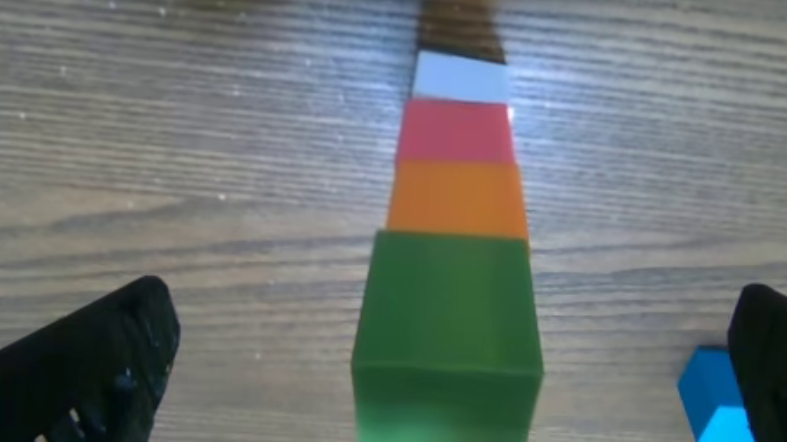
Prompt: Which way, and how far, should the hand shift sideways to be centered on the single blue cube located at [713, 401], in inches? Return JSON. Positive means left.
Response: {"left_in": -3.8}

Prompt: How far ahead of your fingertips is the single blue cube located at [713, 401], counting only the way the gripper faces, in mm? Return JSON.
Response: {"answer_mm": 67}

